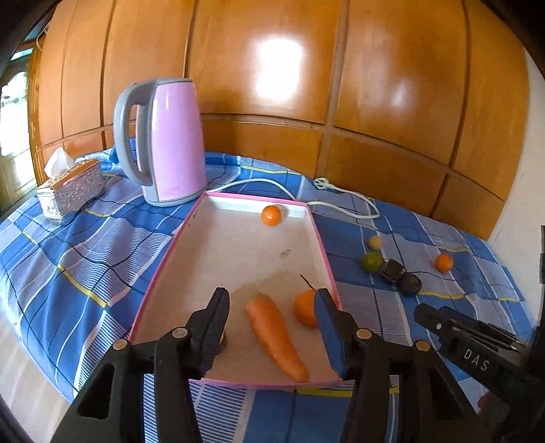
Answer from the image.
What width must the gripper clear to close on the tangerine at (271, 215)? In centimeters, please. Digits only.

3.5

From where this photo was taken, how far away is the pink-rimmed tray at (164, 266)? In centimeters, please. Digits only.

21.0

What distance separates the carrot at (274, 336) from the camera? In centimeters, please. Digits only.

16.2

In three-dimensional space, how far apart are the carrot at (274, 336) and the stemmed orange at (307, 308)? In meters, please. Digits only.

0.044

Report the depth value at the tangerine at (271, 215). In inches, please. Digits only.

13.0

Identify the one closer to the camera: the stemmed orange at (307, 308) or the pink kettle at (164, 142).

stemmed orange

